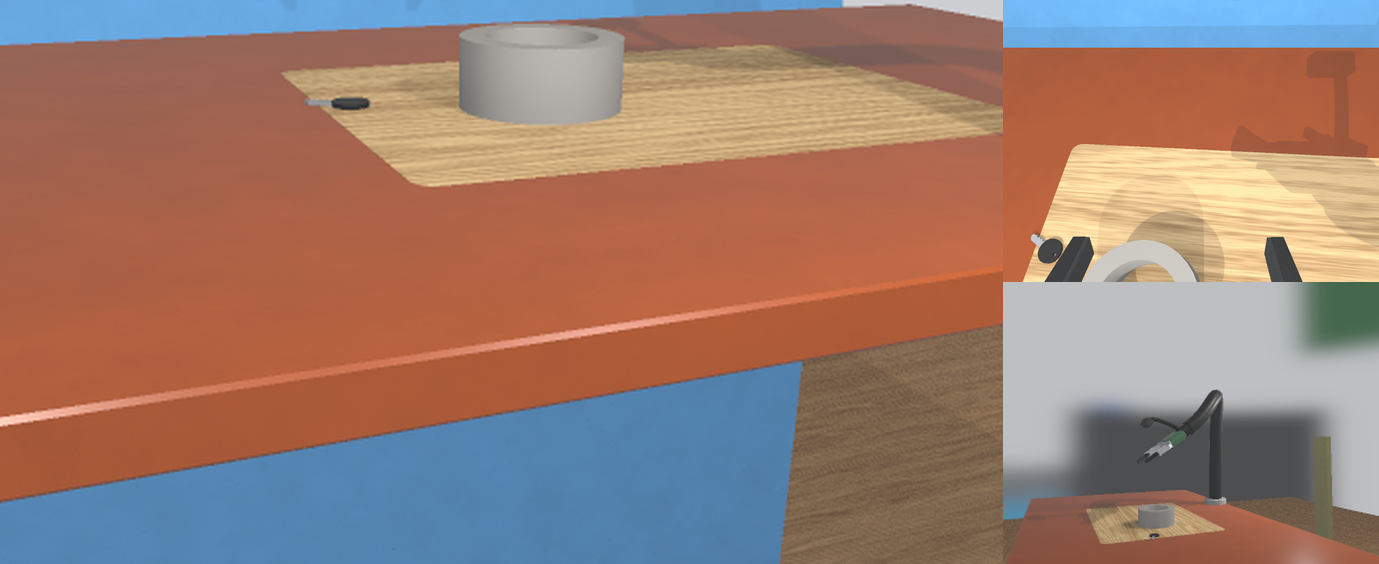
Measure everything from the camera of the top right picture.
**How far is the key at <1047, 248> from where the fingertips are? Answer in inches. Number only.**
10.0

